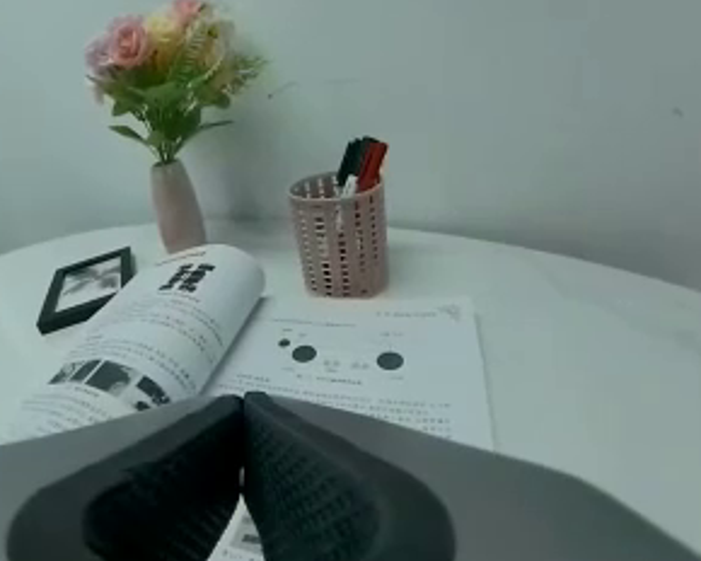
The distance from the camera to the spot at pixel (557, 339) is 272mm.
In the comparison between the spot at pixel (404, 175) and the spot at pixel (194, 131), the closer to the camera is the spot at pixel (194, 131).
Of the two, the spot at pixel (35, 313) and the spot at pixel (419, 458), the one nearest the camera is the spot at pixel (419, 458).
